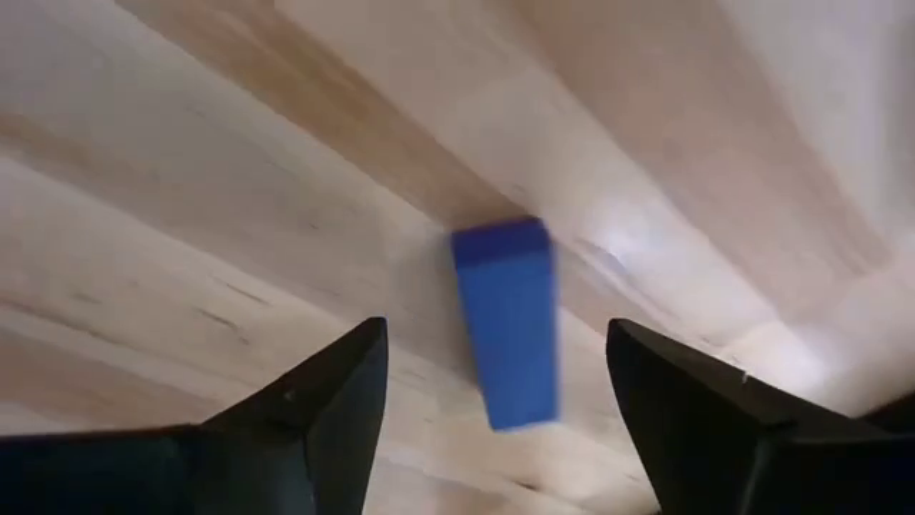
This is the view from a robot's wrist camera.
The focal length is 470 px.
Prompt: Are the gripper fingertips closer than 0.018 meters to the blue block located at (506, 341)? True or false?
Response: False.

